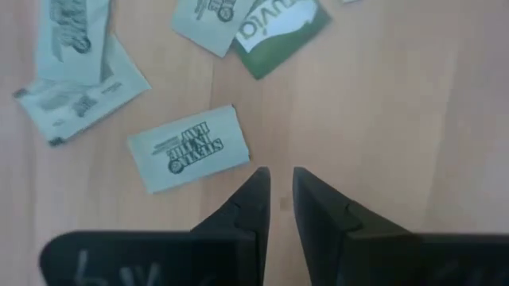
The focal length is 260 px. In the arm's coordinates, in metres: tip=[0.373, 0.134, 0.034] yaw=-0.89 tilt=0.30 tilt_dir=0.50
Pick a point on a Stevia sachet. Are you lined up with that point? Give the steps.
Stevia sachet: at (189, 148)
Going straight down, the gripper lands at: (267, 170)
Offset right in the image ≈ -0.044 m
Offset up in the image ≈ 0.012 m
Image right, in the arm's axes = (cos(yaw), sin(yaw)) = (cos(-0.89), sin(-0.89)) = (0.629, -0.777)
Image up, in the arm's axes = (-sin(yaw), cos(yaw)) = (0.777, 0.629)
Move = offset right × image right + offset up × image up = -0.044 × (0.629, -0.777) + 0.012 × (0.777, 0.629) = (-0.018, 0.042) m
New position = tip + move = (0.373, 0.134) + (-0.018, 0.042) = (0.355, 0.176) m
Length of the move = √((-0.018)² + 0.042²) = 0.046 m
Lined up (within 0.02 m)? 0.046 ≥ 0.02, so no
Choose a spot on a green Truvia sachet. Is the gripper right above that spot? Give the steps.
Green Truvia sachet: at (278, 32)
Going straight down, the gripper lands at: (267, 170)
Offset right in the image ≈ 0.005 m
Offset up in the image ≈ 0.076 m
Image right, in the arm's axes = (cos(yaw), sin(yaw)) = (cos(-0.89), sin(-0.89)) = (0.629, -0.777)
Image up, in the arm's axes = (-sin(yaw), cos(yaw)) = (0.777, 0.629)
Move = offset right × image right + offset up × image up = 0.005 × (0.629, -0.777) + 0.076 × (0.777, 0.629) = (0.062, 0.044) m
New position = tip + move = (0.373, 0.134) + (0.062, 0.044) = (0.435, 0.178) m
Length of the move = √(0.062² + 0.044²) = 0.076 m
Lined up (within 0.02 m)? 0.076 ≥ 0.02, so no
